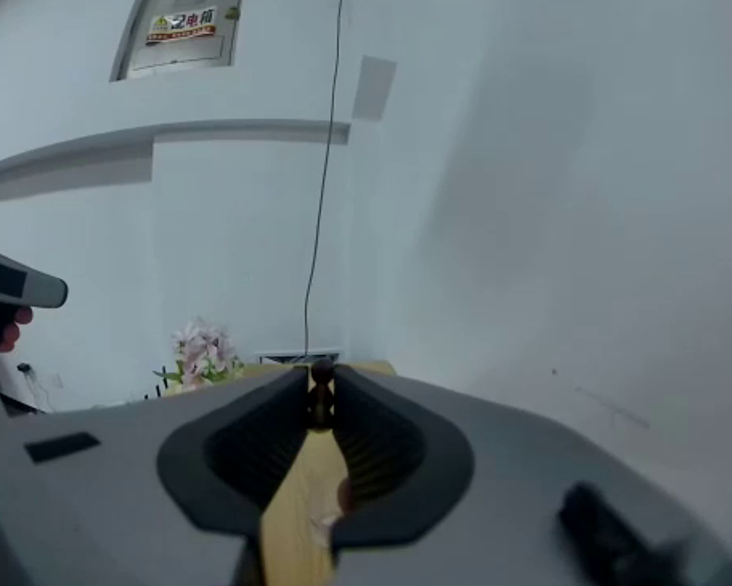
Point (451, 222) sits 0.453 meters from the camera.
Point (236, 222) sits 0.670 meters from the camera.
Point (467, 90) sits 0.334 meters from the camera.
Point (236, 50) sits 0.453 meters from the camera.
